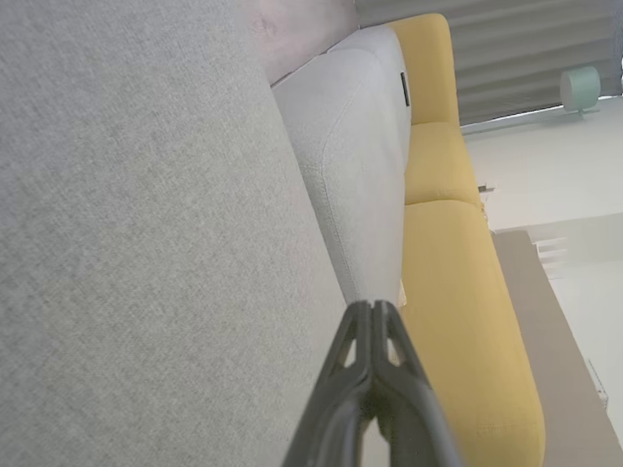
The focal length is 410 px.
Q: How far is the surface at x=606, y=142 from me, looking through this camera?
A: Its depth is about 256.2 centimetres.
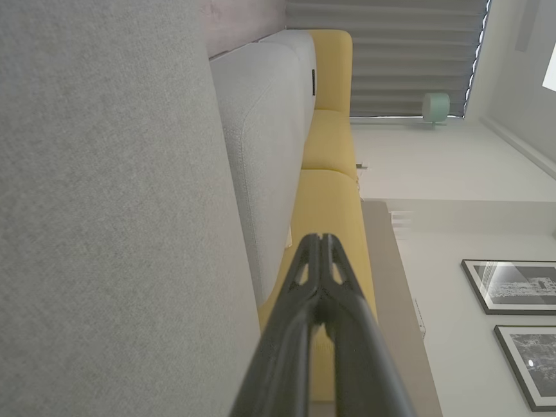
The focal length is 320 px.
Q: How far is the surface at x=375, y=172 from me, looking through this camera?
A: Its depth is about 243.9 centimetres.
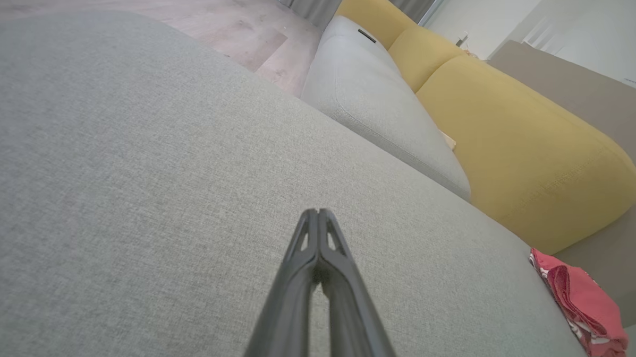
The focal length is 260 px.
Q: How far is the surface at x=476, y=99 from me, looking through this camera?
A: Its depth is about 112.1 centimetres.
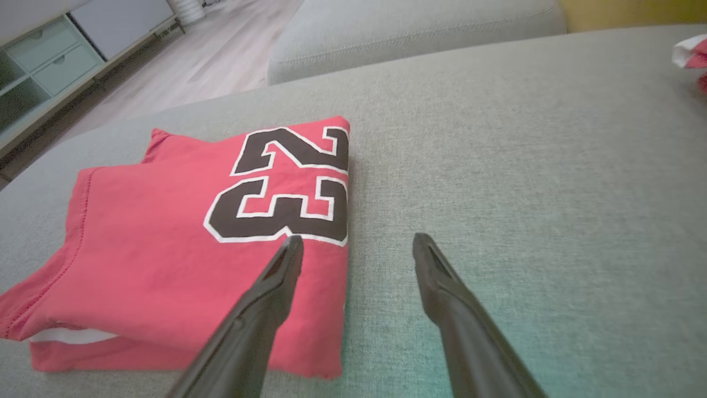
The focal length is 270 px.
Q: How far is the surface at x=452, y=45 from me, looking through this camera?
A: Its depth is about 44.5 centimetres.
